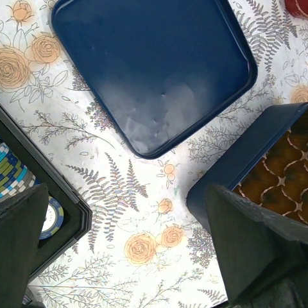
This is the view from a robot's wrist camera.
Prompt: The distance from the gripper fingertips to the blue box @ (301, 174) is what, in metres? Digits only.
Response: 0.289

